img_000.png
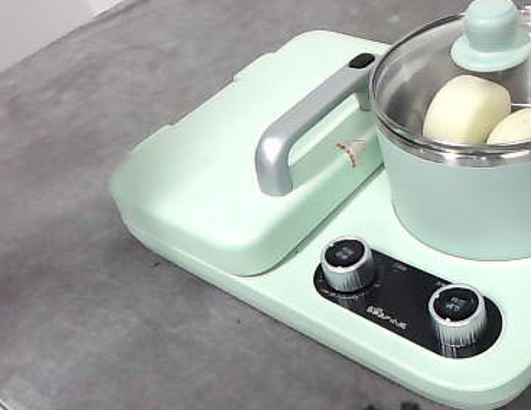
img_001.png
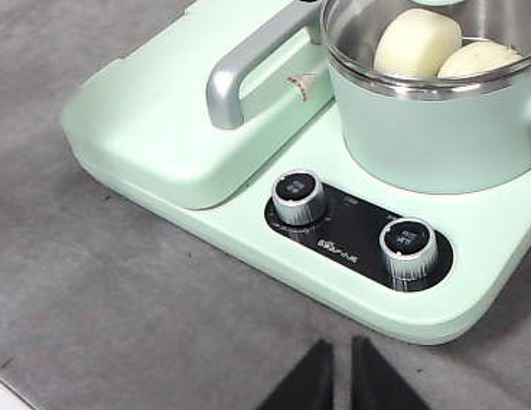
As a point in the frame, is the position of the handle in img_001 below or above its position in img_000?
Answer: above
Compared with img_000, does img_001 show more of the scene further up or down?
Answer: down
